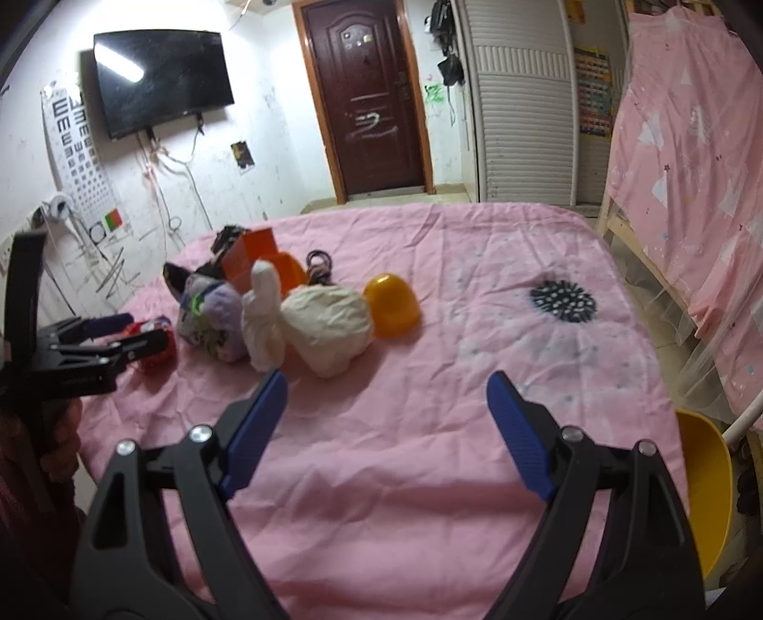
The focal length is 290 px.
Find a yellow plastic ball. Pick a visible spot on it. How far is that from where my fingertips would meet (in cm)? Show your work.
Where the fingertips would meet: pixel (388, 381), depth ≈ 12.9 cm
Yellow plastic ball: pixel (396, 313), depth ≈ 18.7 cm
Ahead = object depth - fingertip depth = 18.7 - 12.9 = 5.8 cm
Right of the fingertips ≈ 0.5 cm
Down from the fingertips ≈ -2.9 cm
Total distance = sqrt(ahead^2 + right^2 + down^2) = sqrt(5.8^2 + 0.5^2 + (-2.9)^2) = 6.5 cm
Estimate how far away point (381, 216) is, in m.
0.320
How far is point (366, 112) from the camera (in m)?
2.166
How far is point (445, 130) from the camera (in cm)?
212.2
